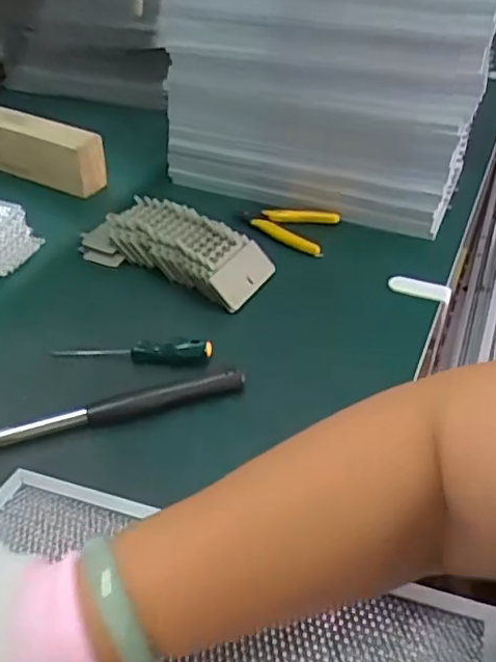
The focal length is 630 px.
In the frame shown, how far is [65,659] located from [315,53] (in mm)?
621

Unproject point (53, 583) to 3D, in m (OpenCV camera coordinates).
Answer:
(-0.096, 0.125, 0.306)

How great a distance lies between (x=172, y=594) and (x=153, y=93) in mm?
922

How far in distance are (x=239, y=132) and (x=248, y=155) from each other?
0.03m

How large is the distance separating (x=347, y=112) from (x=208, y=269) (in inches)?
9.16

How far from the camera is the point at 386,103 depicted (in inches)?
26.48

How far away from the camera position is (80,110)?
40.79 inches

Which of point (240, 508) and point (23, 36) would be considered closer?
point (240, 508)

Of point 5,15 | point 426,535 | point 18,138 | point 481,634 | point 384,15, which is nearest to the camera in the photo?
point 426,535

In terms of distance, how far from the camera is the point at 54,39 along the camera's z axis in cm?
107.4

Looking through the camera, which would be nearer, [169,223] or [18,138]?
[169,223]

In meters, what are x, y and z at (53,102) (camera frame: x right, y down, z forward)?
(-0.333, -0.391, 1.095)

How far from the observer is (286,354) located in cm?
60.3

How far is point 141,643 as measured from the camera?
29.4cm

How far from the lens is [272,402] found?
0.55m

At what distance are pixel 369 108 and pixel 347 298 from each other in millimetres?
202

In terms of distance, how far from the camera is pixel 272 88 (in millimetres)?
696

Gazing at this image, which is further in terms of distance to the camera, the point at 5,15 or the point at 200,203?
the point at 5,15

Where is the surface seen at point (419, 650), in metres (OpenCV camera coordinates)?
(0.097, 0.180, 0.351)

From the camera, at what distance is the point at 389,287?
65.7 cm

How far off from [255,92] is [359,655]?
57.2cm

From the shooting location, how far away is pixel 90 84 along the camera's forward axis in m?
1.09

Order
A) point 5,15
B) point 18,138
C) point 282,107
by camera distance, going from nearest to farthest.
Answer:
point 282,107 < point 18,138 < point 5,15
